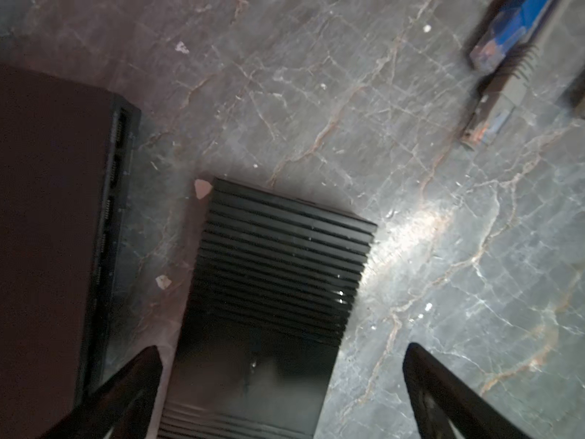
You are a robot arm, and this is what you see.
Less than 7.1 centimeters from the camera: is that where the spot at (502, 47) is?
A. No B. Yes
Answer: A. No
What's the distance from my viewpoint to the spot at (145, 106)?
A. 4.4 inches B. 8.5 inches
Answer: A. 4.4 inches
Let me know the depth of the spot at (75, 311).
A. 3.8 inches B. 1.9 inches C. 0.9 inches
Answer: A. 3.8 inches
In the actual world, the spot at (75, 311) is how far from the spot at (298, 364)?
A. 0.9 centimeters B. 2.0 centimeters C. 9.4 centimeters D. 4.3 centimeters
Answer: C. 9.4 centimeters
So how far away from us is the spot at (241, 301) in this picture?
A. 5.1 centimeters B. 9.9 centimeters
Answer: B. 9.9 centimeters
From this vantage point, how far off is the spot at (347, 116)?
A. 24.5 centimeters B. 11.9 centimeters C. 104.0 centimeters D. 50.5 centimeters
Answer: B. 11.9 centimeters
